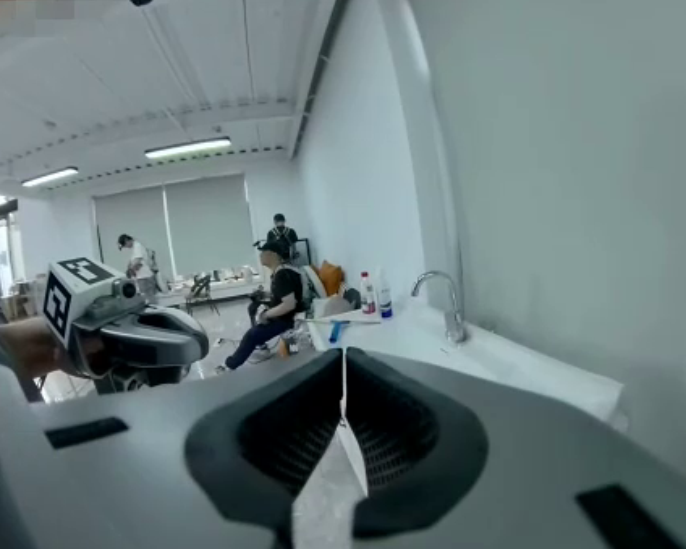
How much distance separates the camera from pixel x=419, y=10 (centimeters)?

74.3

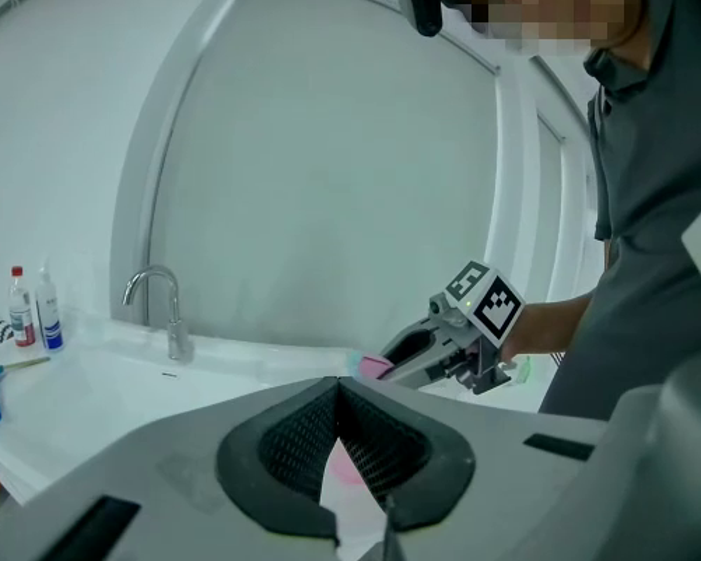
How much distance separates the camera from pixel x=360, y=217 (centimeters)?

81.5

